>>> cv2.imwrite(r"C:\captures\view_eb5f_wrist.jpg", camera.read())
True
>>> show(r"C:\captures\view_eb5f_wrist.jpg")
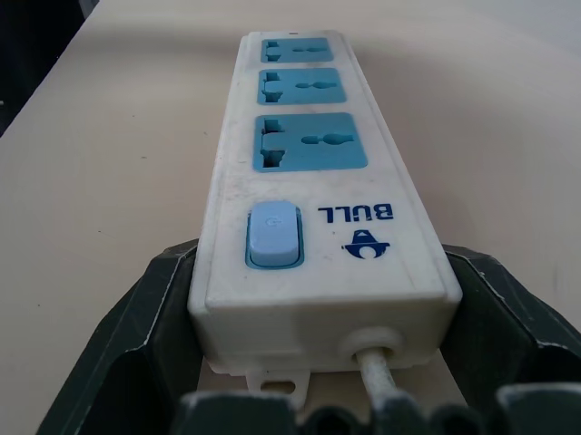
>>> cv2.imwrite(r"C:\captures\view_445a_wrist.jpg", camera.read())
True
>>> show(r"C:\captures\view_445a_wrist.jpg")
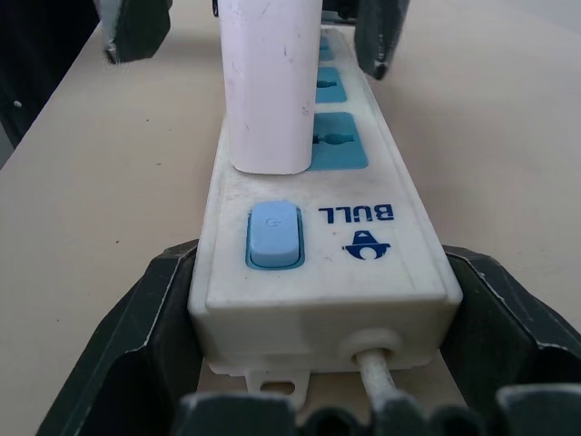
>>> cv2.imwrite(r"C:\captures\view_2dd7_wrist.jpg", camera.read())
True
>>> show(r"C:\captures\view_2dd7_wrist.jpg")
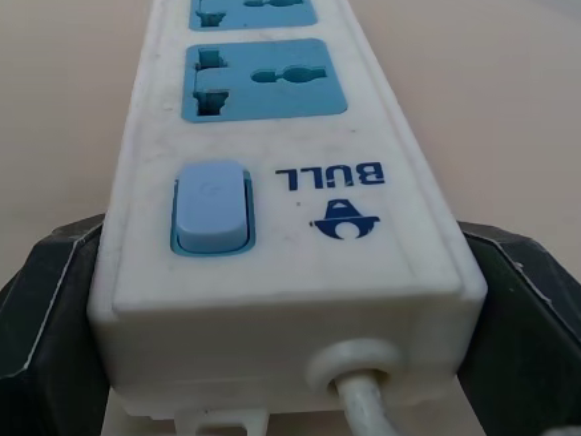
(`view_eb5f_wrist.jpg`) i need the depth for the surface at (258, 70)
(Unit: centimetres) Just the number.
14.8
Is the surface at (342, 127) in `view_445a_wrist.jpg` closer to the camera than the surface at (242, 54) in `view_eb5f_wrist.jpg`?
Yes.
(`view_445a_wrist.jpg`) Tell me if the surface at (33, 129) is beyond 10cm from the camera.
Yes.
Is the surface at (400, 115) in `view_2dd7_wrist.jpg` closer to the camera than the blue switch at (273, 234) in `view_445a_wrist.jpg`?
No.
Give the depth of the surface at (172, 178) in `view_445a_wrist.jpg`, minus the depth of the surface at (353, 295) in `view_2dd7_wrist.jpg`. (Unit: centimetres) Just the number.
8.6
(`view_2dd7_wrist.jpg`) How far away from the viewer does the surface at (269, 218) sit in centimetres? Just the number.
7.8
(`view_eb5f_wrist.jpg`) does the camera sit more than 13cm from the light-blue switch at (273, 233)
No.
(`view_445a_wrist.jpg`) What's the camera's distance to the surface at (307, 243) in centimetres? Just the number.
7.9
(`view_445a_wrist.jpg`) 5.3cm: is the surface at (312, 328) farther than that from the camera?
Yes.
